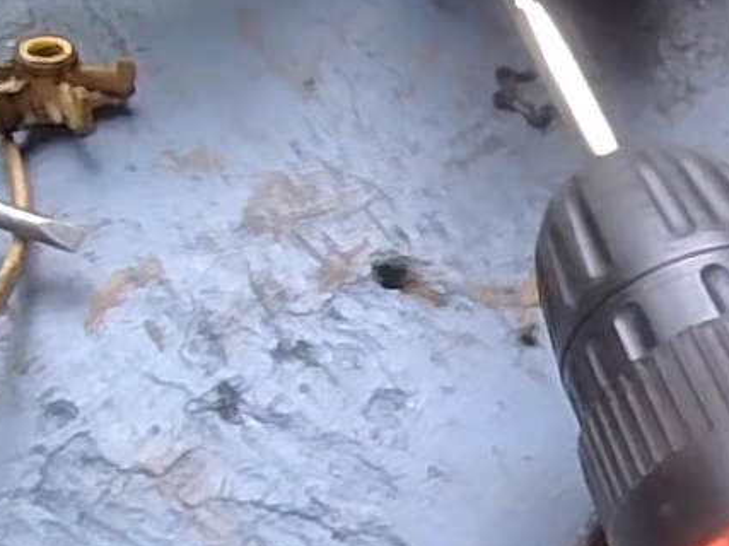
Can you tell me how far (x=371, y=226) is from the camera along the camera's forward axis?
230mm

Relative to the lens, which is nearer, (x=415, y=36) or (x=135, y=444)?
(x=135, y=444)

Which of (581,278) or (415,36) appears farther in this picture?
(415,36)

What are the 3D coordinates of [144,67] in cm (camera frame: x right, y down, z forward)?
(-5.7, -5.4, 26.6)

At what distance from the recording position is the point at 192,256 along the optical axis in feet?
0.726

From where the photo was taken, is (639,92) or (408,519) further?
(639,92)

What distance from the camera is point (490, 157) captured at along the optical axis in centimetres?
24.9

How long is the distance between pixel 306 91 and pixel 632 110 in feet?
0.277

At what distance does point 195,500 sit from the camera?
182 millimetres

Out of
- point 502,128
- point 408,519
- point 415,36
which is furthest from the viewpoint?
point 415,36

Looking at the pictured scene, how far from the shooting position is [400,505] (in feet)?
0.602

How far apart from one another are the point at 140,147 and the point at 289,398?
0.267 feet

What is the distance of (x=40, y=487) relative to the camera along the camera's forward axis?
0.182m

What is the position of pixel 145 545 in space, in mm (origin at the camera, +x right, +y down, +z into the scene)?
(-37, 46, 176)

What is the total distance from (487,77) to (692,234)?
14.0 cm

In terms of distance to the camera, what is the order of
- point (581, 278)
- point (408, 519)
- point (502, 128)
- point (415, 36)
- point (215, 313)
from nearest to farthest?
point (581, 278), point (408, 519), point (215, 313), point (502, 128), point (415, 36)

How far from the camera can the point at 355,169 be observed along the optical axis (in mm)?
244

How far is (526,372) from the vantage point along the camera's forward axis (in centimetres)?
20.6

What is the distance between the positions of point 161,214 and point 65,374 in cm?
4.7

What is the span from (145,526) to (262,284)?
0.059 meters

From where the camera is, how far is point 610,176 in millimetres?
155

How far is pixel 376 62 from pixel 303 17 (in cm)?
3.0

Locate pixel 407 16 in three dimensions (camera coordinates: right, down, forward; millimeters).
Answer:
(12, -74, 293)
